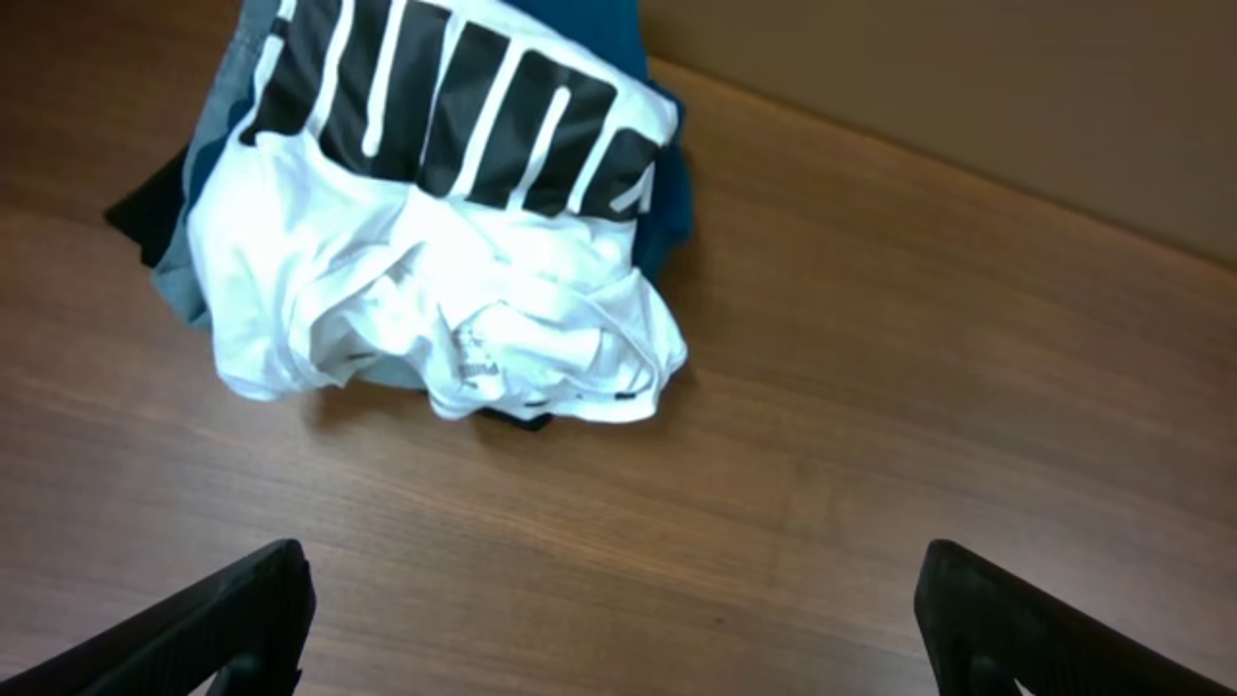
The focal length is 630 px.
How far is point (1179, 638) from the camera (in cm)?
43.3
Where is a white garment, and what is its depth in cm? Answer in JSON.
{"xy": [358, 269], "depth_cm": 28.2}
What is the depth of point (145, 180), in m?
0.395
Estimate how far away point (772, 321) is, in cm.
44.7
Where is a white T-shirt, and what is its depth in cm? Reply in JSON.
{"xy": [428, 250], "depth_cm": 30.0}
